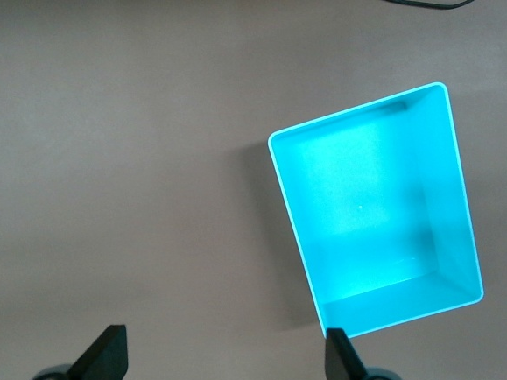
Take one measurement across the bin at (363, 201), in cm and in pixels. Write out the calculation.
True size ~ 25.6 cm
Opposite edges: (296, 238), (465, 190)
Apparent size = sqrt((465 - 296)**2 + (238 - 190)**2) = 176 px
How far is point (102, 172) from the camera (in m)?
0.553
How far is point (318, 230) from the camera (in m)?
0.571
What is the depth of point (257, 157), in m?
0.549
